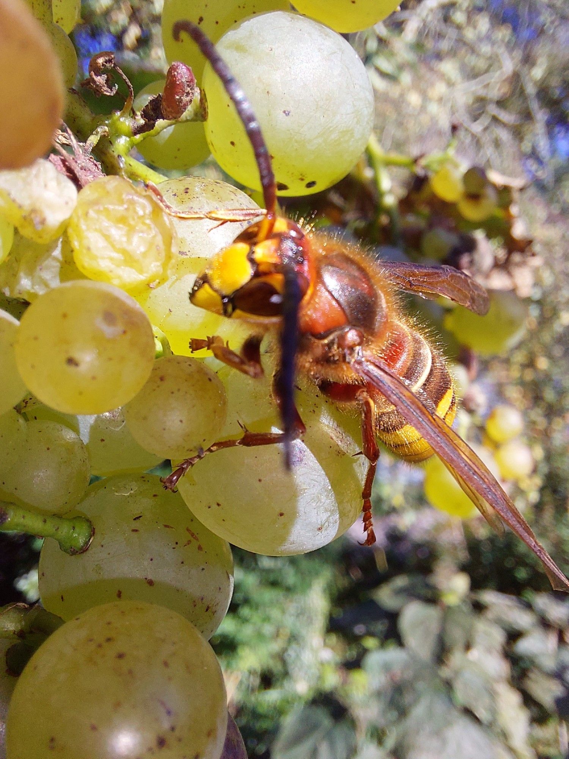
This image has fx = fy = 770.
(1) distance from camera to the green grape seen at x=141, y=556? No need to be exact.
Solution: The green grape seen at x=141, y=556 sits about 0.06 m away.
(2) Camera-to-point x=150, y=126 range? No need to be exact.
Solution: 0.06 m.
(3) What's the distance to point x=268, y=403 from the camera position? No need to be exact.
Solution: About 0.07 m.
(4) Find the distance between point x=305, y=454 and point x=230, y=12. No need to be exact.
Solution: About 0.04 m apart.
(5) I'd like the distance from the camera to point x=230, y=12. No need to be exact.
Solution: I'd say 0.07 m.
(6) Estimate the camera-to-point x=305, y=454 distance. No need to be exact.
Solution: It's about 0.07 m away.
